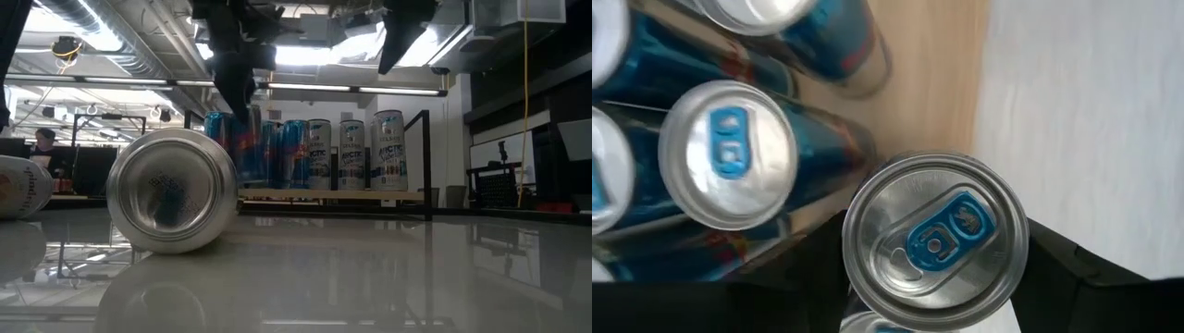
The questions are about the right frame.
Report fingertip-to-blue canned beverage seen at (936, 234) range. Answer in centimeters.
2.3
